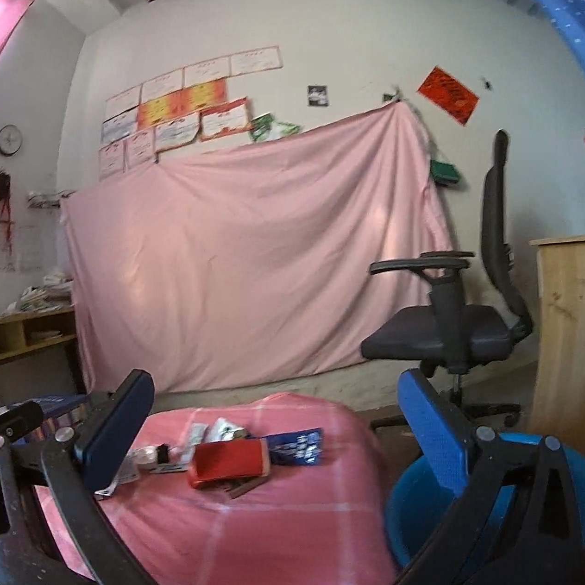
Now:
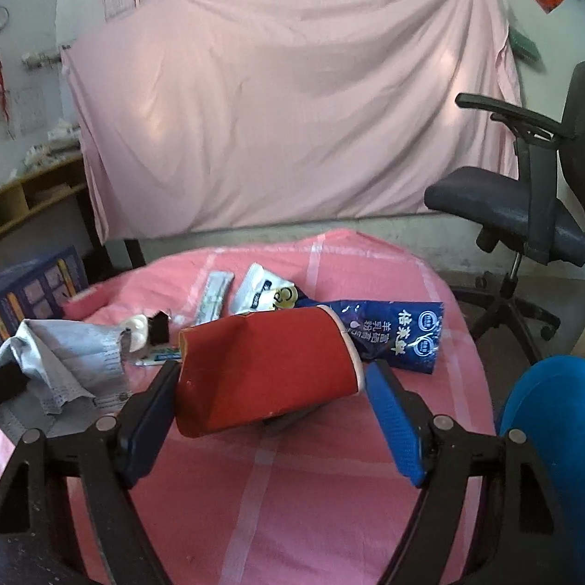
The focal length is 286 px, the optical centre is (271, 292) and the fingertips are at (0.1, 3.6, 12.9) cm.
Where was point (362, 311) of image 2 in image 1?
[283, 439]
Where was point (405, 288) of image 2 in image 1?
[316, 423]
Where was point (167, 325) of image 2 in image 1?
[167, 452]
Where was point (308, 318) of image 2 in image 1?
[244, 442]
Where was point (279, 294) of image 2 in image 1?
[235, 433]
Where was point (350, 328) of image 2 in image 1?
[275, 448]
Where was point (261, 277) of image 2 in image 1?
[224, 425]
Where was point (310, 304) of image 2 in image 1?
[253, 438]
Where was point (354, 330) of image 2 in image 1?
[278, 449]
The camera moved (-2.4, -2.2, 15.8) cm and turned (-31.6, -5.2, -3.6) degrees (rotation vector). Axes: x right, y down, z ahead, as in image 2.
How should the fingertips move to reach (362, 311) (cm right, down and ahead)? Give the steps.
Same point in image 1: (283, 439)
Lens distortion: too large to triangulate
Depth by eye: about 17.7 cm
Right of the camera: about 5.9 cm
Down from the camera: about 1.3 cm
From the fingertips = (right, down, depth) - fingertips = (5.9, 1.3, 17.7) - (0.1, 3.6, 12.9) = (5.8, -2.3, 4.8) cm
Between the fingers? no
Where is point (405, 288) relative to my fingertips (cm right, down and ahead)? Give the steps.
Same point in image 1: (316, 423)
Lens distortion: too large to triangulate
Depth by eye: about 21.3 cm
Right of the camera: about 10.9 cm
Down from the camera: about -0.3 cm
From the fingertips = (right, down, depth) - fingertips = (10.9, -0.3, 21.3) - (0.1, 3.6, 12.9) = (10.8, -3.9, 8.4) cm
Between the fingers? no
